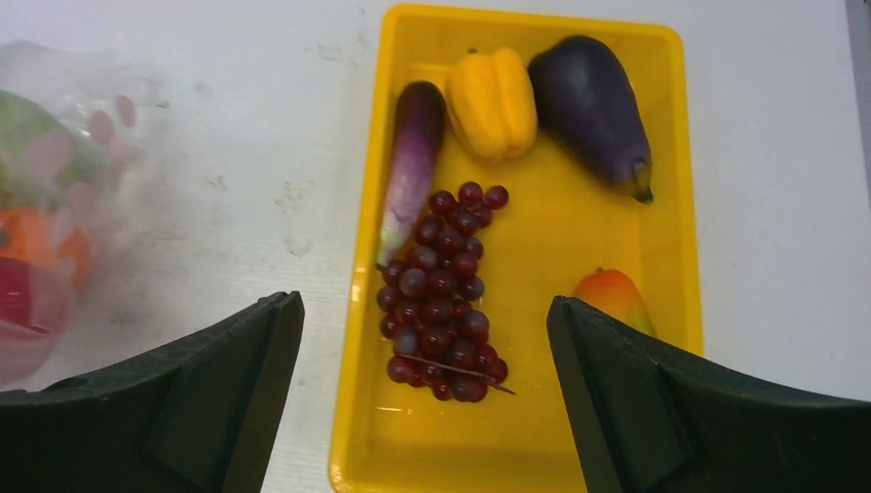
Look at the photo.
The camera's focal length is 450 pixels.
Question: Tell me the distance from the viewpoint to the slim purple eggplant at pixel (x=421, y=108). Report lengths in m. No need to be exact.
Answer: Approximately 0.36 m

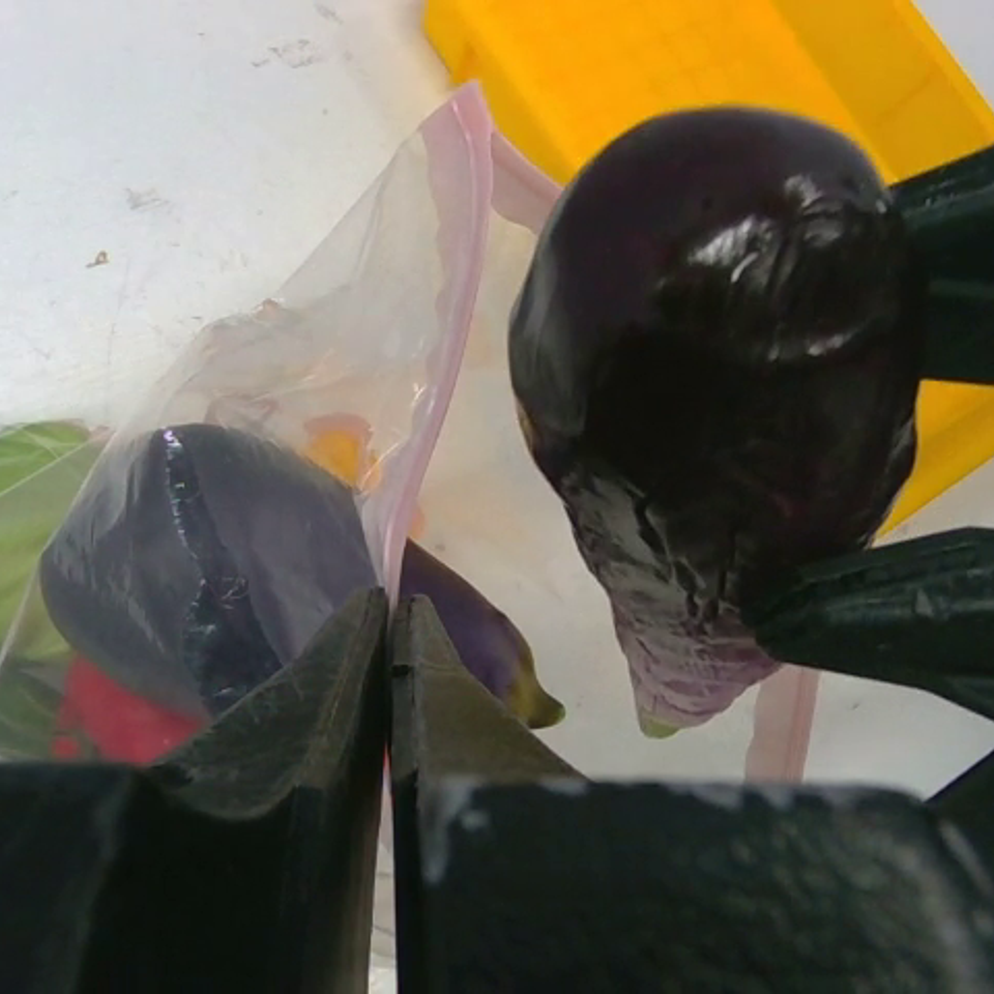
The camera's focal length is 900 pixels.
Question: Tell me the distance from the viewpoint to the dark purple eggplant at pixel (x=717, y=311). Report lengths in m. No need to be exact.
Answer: Approximately 0.08 m

